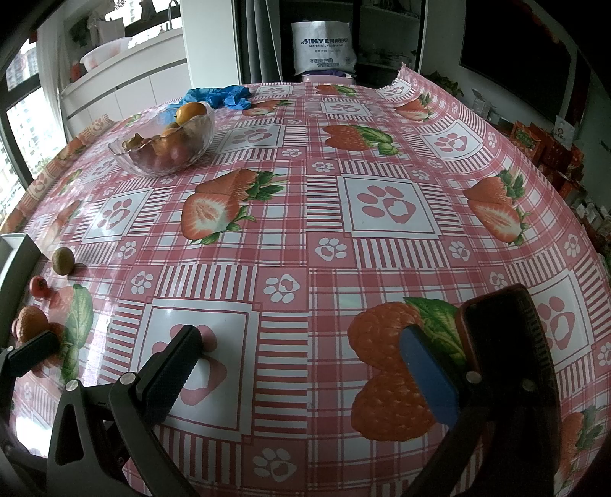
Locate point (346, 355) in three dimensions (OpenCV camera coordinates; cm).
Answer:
(2.4, 4.7, 10.9)

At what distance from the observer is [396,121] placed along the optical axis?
0.290 metres

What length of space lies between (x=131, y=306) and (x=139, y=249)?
51 millimetres

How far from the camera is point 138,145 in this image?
19.6 cm

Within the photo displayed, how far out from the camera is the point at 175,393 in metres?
0.077

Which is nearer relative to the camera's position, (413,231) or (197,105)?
(413,231)

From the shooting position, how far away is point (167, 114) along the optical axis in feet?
0.753

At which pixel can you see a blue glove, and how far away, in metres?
[221,97], 0.343 metres

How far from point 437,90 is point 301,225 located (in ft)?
1.103

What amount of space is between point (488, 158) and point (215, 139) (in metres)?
0.332

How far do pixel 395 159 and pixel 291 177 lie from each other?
0.116 meters

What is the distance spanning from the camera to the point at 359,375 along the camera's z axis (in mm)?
103

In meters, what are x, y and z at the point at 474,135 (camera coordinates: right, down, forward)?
(0.219, -0.157, 0.202)

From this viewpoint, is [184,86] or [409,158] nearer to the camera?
[409,158]

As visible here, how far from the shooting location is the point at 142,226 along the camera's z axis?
167 millimetres

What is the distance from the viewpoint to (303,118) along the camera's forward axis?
283mm

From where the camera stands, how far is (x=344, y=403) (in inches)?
3.75

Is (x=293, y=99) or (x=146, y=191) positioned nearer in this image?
(x=146, y=191)
